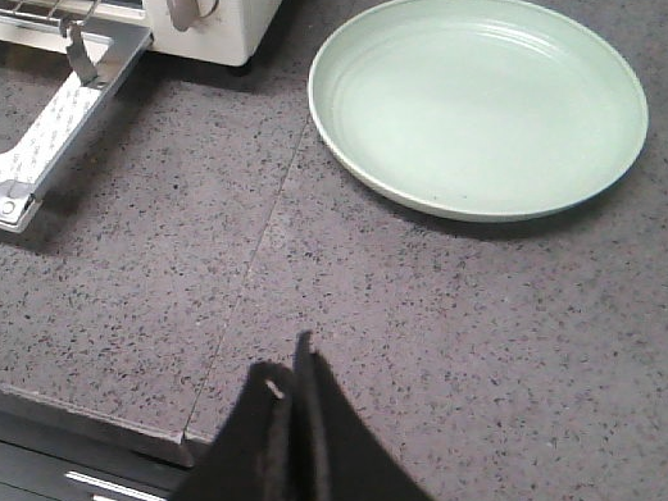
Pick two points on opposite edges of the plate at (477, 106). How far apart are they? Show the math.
Physical size ≈ 19.2 cm
Edges: (307, 88), (646, 126)
Size in pixels = √((646 − 307)² + (126 − 88)²) = 341 px
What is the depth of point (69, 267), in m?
0.349
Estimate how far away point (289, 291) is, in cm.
33.4
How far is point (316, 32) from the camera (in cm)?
46.6
